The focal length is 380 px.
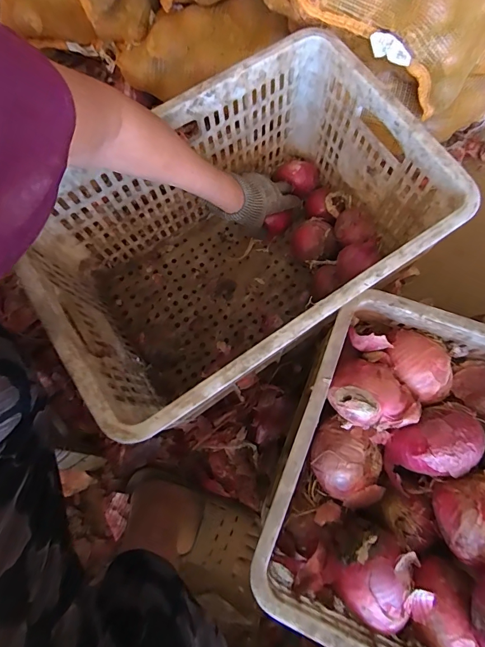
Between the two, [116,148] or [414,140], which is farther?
[414,140]

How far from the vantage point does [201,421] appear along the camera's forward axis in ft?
2.126

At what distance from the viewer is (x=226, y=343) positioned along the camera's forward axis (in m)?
0.718

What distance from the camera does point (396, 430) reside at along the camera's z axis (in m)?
0.454

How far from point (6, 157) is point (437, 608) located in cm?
54.8

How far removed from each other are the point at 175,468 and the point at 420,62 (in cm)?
77.0

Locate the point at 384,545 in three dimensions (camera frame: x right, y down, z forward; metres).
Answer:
(0.150, 0.232, 0.401)

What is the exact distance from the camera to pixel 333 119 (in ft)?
1.986

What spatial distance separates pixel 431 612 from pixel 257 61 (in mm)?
689

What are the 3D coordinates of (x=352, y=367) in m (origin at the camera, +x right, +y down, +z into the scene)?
(0.134, 0.053, 0.456)

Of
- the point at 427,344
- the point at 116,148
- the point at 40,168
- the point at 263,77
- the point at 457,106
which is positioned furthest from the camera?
the point at 457,106

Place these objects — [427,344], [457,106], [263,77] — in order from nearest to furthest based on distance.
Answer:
[427,344] → [263,77] → [457,106]

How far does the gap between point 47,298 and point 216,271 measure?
1.174 feet

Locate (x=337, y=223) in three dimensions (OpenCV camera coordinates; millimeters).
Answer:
(171, -181, 658)

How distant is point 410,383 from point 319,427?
0.407 feet

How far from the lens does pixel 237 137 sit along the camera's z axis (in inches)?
24.26

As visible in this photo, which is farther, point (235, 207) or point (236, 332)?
point (236, 332)

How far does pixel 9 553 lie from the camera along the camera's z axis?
0.289 meters

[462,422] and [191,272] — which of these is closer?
[462,422]

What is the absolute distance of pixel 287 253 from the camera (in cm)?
75.2

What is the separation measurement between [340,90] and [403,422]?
48.3 cm

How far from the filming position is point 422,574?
403mm

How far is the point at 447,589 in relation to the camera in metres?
0.393
